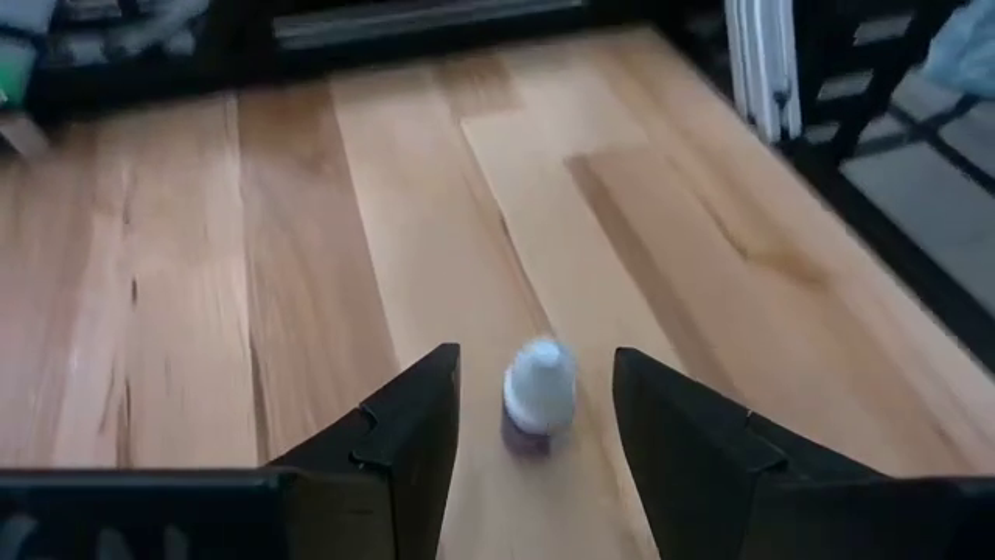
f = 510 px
For the arm to point straight at the white cap, its up/down shift in the gripper's own frame is 0.5 centimetres down.
The forward offset of the white cap from the gripper's fingertips along the gripper's pointing direction is 0.7 centimetres.
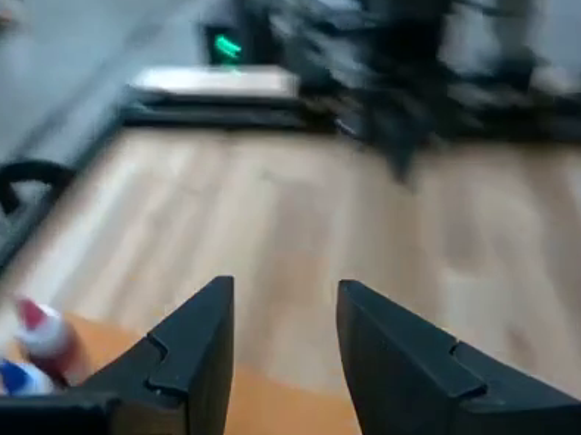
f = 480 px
For the arm to point straight at the bottle at x=22, y=379, its up/down shift in the gripper's own frame is 11.6 centimetres down.
The forward offset of the bottle at x=22, y=379 from the gripper's fingertips along the gripper's pointing direction is 11.8 centimetres.
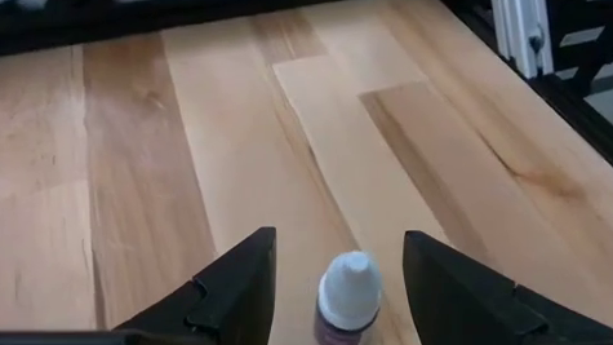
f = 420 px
For the arm to point straight at the white cap, its up/down shift in the gripper's own frame is 0.8 centimetres down.
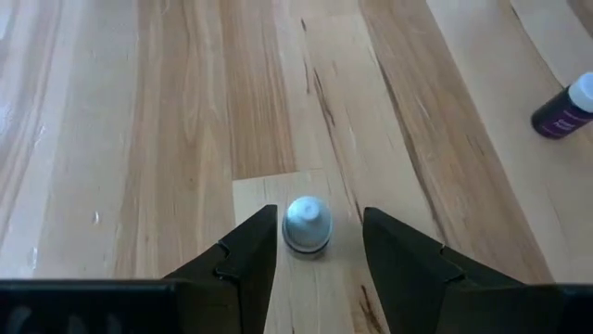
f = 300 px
For the arm to point straight at the bottle at x=565, y=114, its up/down shift in the gripper's own frame is 3.2 centimetres up.
